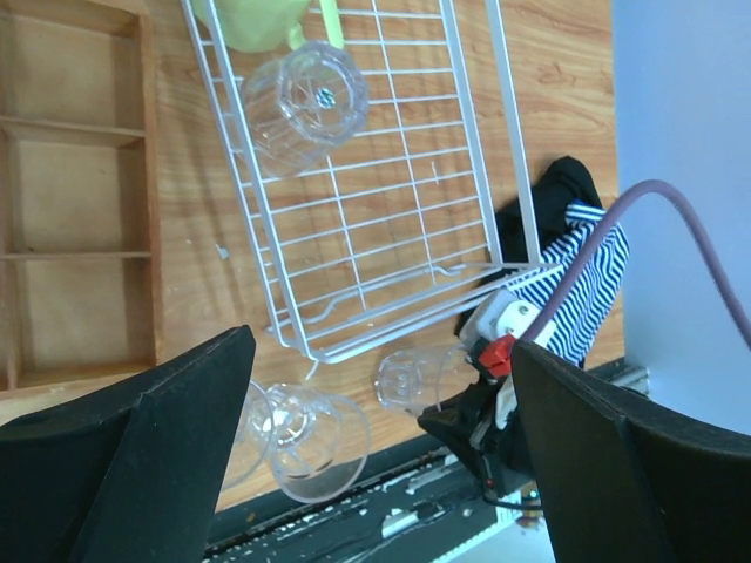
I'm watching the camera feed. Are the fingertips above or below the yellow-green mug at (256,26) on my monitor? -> In the picture, the fingertips are below the yellow-green mug at (256,26).
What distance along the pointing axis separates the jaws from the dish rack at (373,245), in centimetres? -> 25.7 cm forward.
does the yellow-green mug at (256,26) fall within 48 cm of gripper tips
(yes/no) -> yes
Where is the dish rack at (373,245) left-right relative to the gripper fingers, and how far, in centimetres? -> Estimate: 1.4 cm left.
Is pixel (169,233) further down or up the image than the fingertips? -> Pixel (169,233) is further up in the image.
